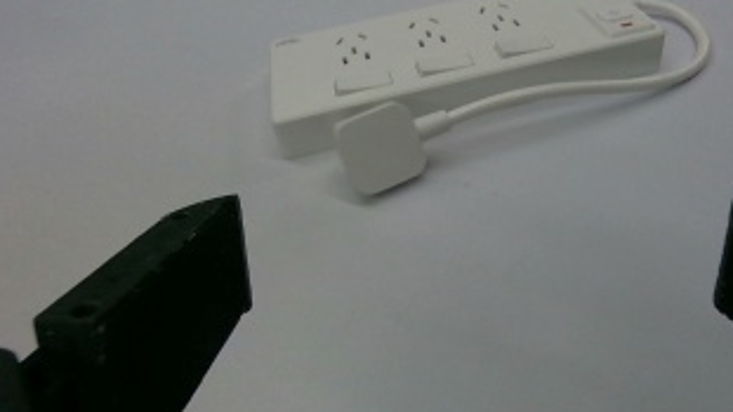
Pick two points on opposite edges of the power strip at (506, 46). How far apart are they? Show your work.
Physical size ≈ 20.7 cm
Opposite edges: (273, 101), (644, 14)
Size in pixels = √((644 − 273)² + (101 − 14)²) = 381 px
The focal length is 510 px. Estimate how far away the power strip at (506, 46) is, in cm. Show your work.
Depth = focal length × physical size ÷ size in pixels = 510 × 20.7 ÷ 381 = 27.7 cm
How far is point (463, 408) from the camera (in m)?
0.168
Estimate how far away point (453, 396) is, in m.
0.171
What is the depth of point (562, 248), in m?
0.210
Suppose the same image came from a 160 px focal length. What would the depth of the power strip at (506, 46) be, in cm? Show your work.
Depth = focal length × physical size ÷ size in pixels = 160 × 20.7 ÷ 381 = 8.7 cm
